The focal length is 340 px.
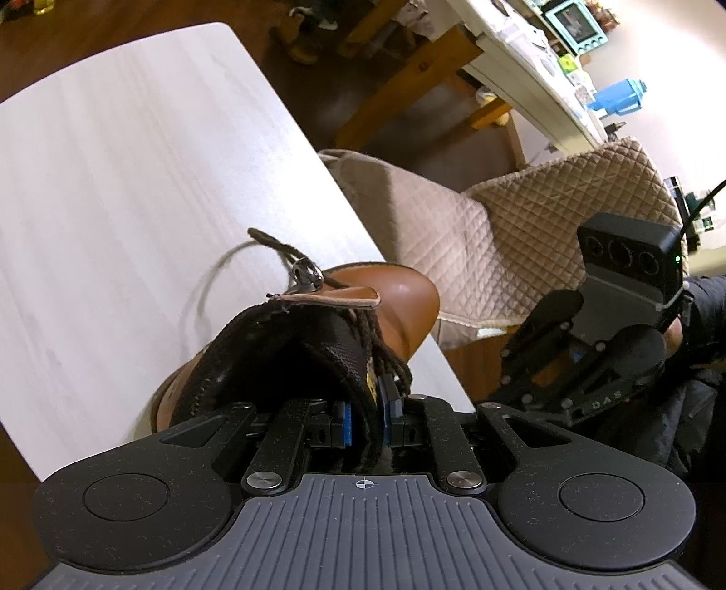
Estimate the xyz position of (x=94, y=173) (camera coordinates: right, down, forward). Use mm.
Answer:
(-232, -110, 209)

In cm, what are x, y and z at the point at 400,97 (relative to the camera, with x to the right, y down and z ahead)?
(11.3, -63.0, 91.7)

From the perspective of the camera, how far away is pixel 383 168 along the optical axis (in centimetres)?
72.1

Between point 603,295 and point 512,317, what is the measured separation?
685 mm

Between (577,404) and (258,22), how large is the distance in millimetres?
1788

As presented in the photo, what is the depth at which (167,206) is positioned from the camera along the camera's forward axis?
0.808 feet

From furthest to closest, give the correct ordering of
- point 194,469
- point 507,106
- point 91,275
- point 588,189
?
1. point 507,106
2. point 588,189
3. point 91,275
4. point 194,469

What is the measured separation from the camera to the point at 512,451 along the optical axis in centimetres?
6.7

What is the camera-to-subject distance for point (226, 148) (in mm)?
285

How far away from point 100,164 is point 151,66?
0.448 ft

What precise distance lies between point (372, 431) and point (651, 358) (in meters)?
0.179

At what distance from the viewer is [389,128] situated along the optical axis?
1417 millimetres

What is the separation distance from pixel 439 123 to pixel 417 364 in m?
1.725

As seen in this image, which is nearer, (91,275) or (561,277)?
(91,275)

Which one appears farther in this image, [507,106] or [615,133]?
[507,106]

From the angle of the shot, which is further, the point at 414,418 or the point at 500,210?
the point at 500,210

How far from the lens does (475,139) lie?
73.17 inches

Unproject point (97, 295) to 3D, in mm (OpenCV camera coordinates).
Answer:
(-205, -5, 202)

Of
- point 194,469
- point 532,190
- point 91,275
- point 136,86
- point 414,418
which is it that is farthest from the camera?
point 532,190

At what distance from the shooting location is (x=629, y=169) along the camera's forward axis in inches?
23.64

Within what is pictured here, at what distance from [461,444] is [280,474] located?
41 mm

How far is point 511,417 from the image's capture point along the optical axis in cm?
8.5

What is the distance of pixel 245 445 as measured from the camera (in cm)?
7.8
